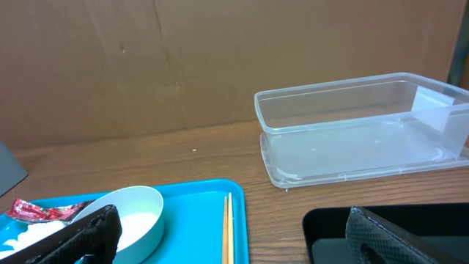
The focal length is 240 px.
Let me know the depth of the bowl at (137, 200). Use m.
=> 0.356
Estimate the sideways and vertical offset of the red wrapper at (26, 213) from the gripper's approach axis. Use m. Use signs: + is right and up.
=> [-0.323, -0.198]
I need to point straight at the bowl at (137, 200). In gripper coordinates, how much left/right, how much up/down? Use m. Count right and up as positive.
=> [-0.144, -0.172]
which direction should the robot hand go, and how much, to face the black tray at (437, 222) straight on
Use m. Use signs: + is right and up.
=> [0.221, -0.125]
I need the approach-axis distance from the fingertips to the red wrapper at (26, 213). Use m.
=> 0.207
